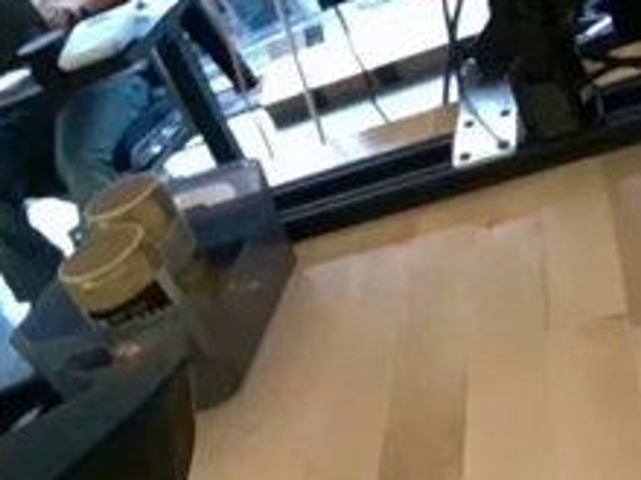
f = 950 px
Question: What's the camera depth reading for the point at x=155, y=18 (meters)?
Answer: 2.14 m.

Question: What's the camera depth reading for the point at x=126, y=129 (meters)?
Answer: 2.60 m.

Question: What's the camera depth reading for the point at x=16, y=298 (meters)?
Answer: 3.14 m.

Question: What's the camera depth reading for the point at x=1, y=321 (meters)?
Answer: 3.12 m.

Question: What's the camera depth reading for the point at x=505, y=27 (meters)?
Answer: 0.65 m.

